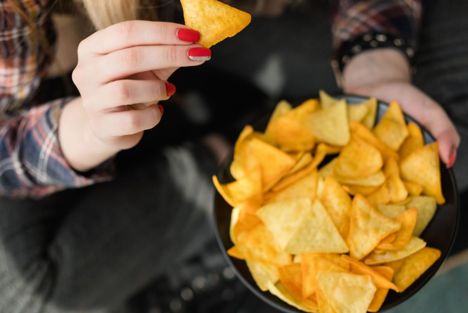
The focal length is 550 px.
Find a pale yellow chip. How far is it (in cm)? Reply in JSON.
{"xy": [316, 233], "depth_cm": 43.4}
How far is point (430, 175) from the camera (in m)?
0.445
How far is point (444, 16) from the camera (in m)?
0.637
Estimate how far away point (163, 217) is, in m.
0.575
